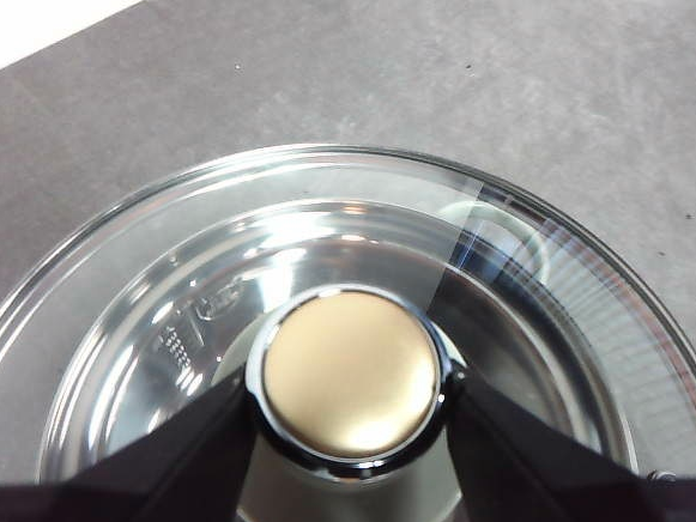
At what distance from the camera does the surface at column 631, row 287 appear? Estimated at 19.2cm.
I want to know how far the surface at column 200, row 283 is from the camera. The camera is 20.8cm from the surface at column 200, row 283.
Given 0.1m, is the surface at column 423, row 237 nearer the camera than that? no
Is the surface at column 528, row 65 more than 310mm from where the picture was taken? yes
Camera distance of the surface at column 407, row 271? The camera is 21.9cm from the surface at column 407, row 271.
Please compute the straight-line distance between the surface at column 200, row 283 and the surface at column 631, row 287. Straight line: 15.7cm.
